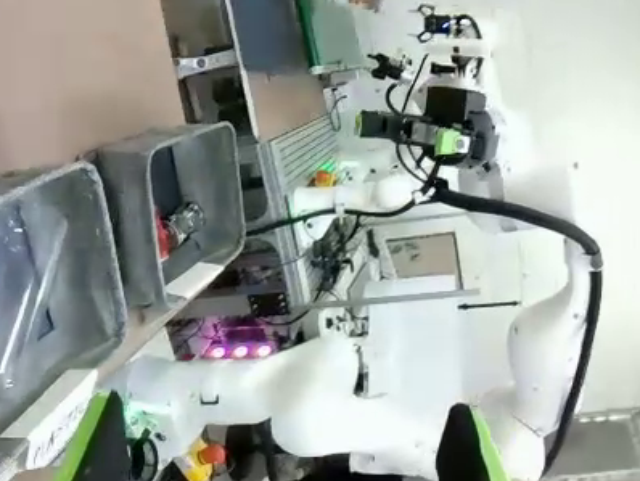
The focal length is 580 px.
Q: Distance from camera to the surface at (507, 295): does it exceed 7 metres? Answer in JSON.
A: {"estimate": false}
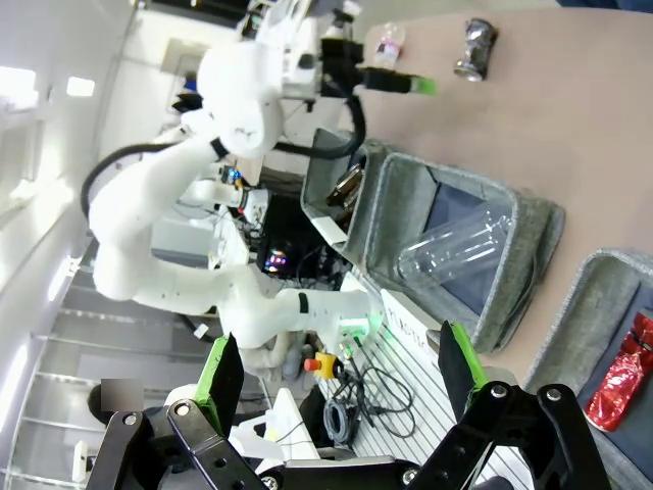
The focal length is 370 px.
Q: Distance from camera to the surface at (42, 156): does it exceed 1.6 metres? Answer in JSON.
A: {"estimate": true}
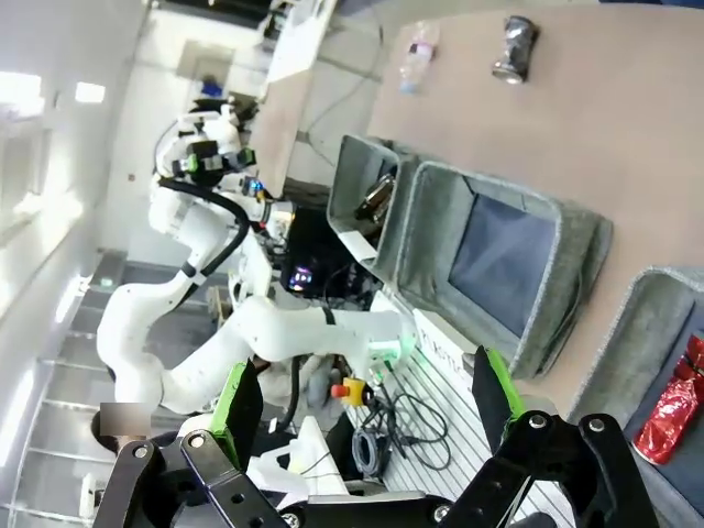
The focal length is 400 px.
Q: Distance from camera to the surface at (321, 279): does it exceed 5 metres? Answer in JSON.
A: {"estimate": false}
